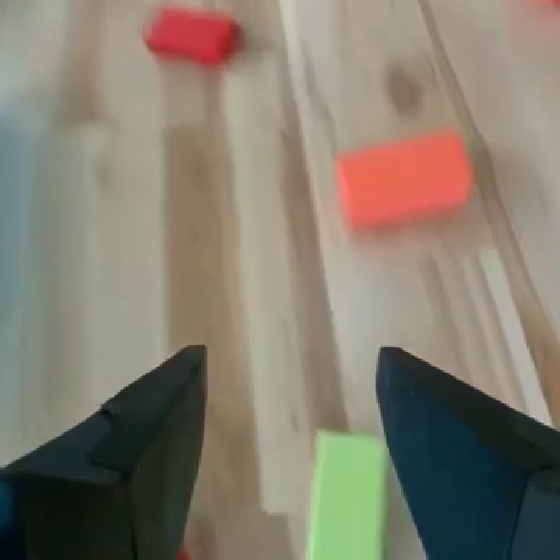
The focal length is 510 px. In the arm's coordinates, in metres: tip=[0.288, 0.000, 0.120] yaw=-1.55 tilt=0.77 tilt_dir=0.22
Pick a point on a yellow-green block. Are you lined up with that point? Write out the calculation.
Yellow-green block: at (350, 465)
Spot straight below the gripper: (333, 437)
Gap right in the image ≈ 0.007 m
Gap up in the image ≈ -0.012 m
Image right, in the arm's axes = (cos(yaw), sin(yaw)) = (cos(-1.55), sin(-1.55)) = (0.021, -1.000)
Image up, in the arm's axes = (-sin(yaw), cos(yaw)) = (1.000, 0.021)
Move = gap right × image right + gap up × image up = 0.007 × (0.021, -1.000) + (-0.012) × (1.000, 0.021) = (-0.012, -0.007) m
Goal = tip + move = (0.288, 0.000) + (-0.012, -0.007) = (0.276, -0.007) m
Distance to move = √((-0.012)² + (-0.007)²) = 0.014 m
Lined up (within 0.02 m)? 0.014 < 0.02, so yes
